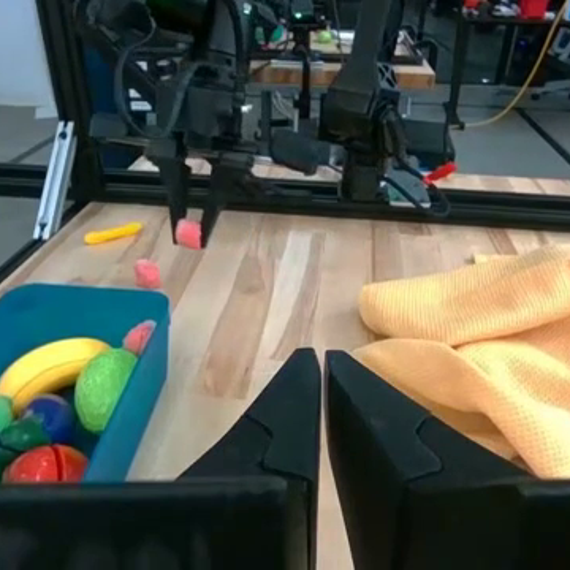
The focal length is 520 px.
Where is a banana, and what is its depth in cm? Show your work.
Pixel: (45, 371)
Edge pixels: (38, 346), (62, 389)
Size in pixels = sqrt((62 - 38)^2 + (389 - 346)^2) = 49 px
Physical size: about 3.5 cm
Distance from the camera = focal length * physical size / size in pixels = 520 * 3.5 / 49 = 37.1 cm
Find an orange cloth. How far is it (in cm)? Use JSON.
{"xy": [562, 347], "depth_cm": 40.3}
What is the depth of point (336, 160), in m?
0.63
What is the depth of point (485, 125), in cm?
389.2
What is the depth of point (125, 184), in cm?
70.1
